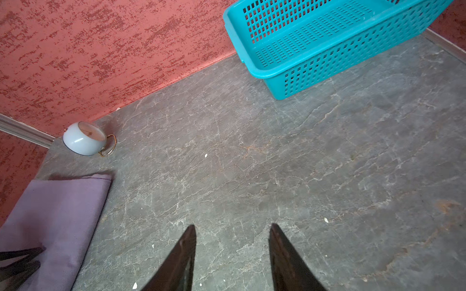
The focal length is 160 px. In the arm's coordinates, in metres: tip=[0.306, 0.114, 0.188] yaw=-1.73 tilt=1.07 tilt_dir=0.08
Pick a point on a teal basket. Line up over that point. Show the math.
Teal basket: at (328, 65)
Where the gripper would land: (277, 243)
Error right in the picture ≈ 0.132 m
Error up in the picture ≈ 0.247 m
Picture right, in the arm's axes = (cos(yaw), sin(yaw)) = (cos(-1.73), sin(-1.73)) = (-0.159, -0.987)
Picture up, in the arm's axes = (-sin(yaw), cos(yaw)) = (0.987, -0.159)
Move = error right · picture right + error up · picture up = 0.132 · (-0.159, -0.987) + 0.247 · (0.987, -0.159) = (0.223, -0.170) m
Goal = tip + move = (0.306, 0.114) + (0.223, -0.170) = (0.529, -0.056) m
Length of the move = √(0.223² + (-0.170)²) = 0.280 m
Lined up before moving (within 0.02 m)? 0.280 ≥ 0.02, so no
